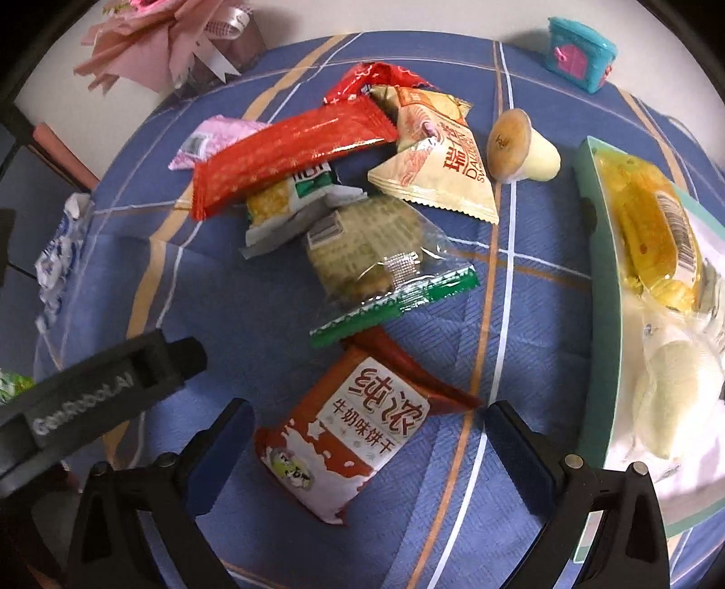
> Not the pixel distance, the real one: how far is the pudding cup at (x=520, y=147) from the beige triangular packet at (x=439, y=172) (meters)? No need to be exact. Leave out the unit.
0.05
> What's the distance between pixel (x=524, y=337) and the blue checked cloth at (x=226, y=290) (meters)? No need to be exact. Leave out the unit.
0.16
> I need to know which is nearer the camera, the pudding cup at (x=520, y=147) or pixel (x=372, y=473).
pixel (x=372, y=473)
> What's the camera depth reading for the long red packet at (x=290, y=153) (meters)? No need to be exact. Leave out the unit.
0.12
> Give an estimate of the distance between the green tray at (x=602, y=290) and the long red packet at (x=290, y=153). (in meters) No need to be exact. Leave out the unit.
0.17
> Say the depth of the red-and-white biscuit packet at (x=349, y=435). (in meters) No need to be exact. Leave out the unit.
0.09
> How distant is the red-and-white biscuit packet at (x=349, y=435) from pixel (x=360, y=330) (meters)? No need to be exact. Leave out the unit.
0.04
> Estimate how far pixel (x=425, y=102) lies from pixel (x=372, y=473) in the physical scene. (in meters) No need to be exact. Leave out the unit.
0.18
